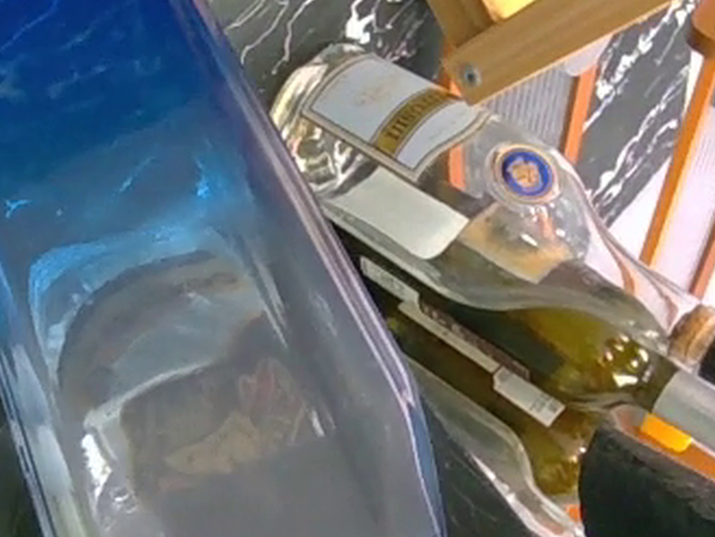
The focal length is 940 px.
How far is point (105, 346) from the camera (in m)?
0.133
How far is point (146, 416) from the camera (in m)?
0.128
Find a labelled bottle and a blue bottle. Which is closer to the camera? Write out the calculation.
Labelled bottle: pixel (463, 201), depth ~ 44.0 cm
Blue bottle: pixel (220, 435), depth ~ 12.8 cm
Compare the depths: 12.8 < 44.0
Closer: blue bottle
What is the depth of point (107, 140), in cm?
14.9
